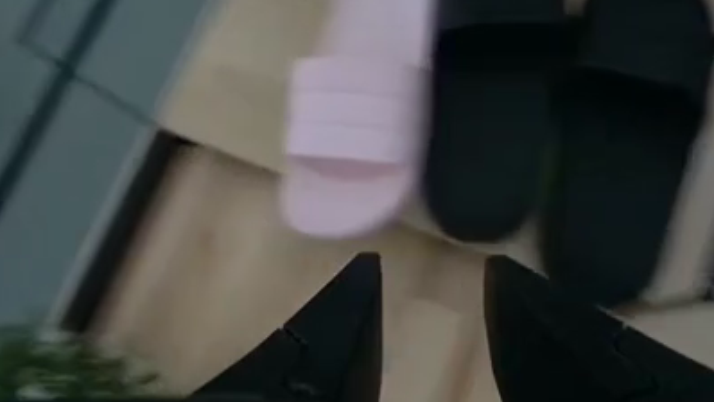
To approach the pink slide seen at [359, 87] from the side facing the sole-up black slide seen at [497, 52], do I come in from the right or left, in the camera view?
right
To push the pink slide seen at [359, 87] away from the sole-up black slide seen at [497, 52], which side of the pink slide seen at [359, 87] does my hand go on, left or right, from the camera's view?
right
